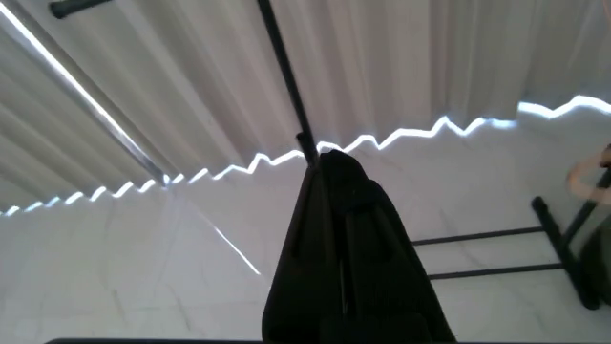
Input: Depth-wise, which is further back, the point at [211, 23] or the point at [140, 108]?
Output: point at [140, 108]
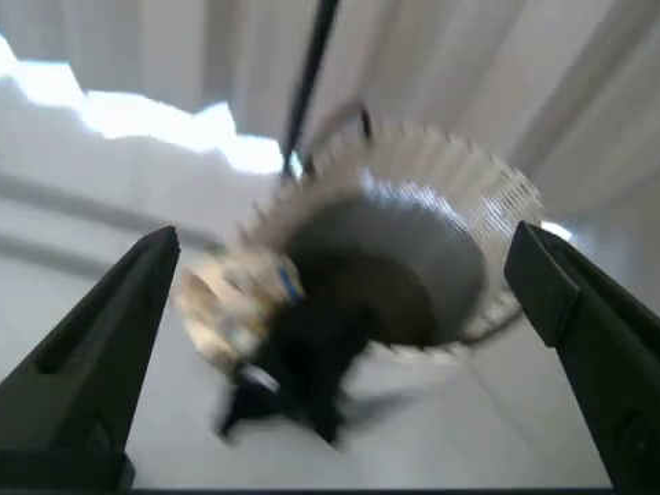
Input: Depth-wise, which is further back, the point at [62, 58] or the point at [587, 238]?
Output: point at [587, 238]
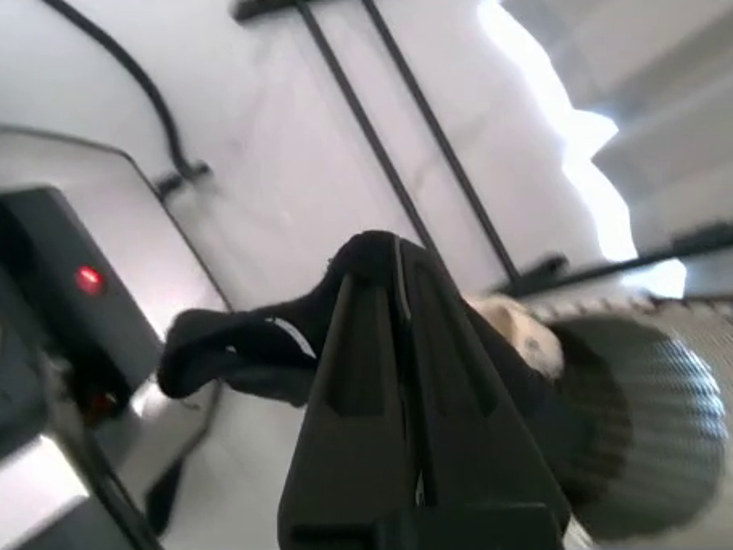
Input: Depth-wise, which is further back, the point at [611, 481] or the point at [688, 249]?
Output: point at [611, 481]
